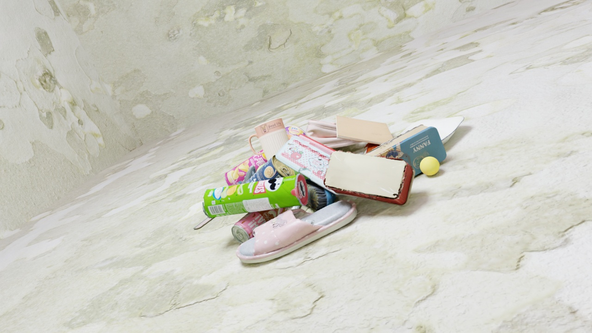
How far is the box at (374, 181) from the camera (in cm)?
85.9
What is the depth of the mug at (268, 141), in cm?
122.4
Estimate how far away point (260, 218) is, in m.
0.97
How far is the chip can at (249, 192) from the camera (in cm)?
96.0
